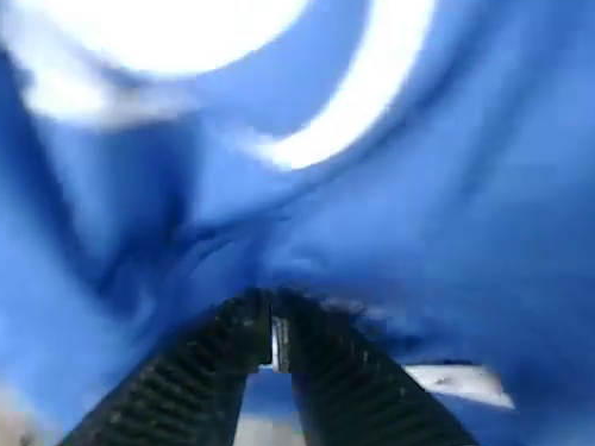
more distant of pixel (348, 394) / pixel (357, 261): pixel (357, 261)
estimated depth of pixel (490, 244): 116 mm
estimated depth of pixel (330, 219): 121 mm
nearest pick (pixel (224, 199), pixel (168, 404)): pixel (168, 404)
